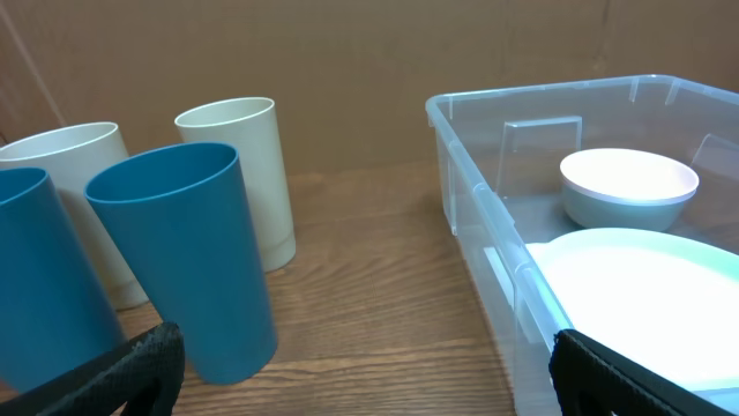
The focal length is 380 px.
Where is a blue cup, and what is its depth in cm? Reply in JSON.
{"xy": [165, 197], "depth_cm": 19.9}
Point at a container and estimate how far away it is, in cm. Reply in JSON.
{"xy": [509, 128], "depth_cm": 43.5}
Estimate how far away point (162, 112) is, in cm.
55.6
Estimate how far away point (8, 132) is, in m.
0.555
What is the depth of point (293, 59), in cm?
53.1
